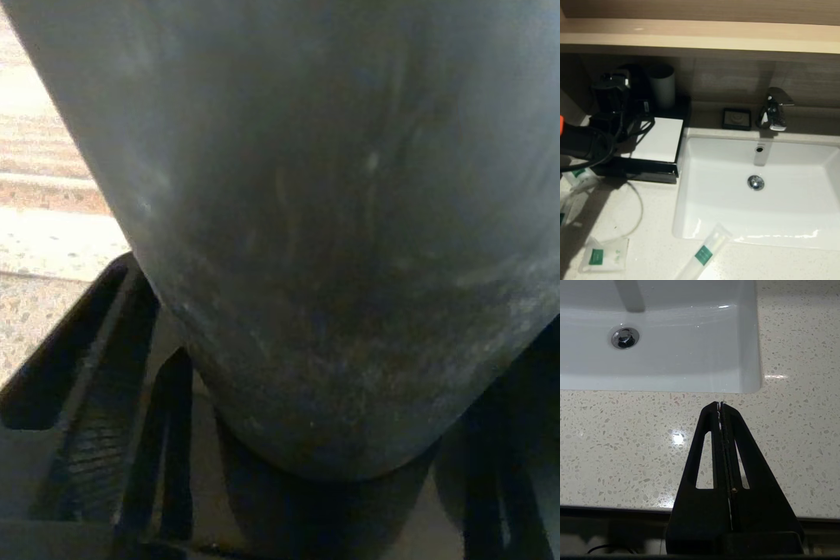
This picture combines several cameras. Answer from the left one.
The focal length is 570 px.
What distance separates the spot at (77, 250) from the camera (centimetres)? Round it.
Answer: 21
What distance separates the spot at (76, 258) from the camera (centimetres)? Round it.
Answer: 22
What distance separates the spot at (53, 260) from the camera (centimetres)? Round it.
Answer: 22
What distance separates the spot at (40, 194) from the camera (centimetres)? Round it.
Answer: 20
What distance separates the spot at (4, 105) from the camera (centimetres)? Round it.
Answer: 18
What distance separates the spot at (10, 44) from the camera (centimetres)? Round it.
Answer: 16
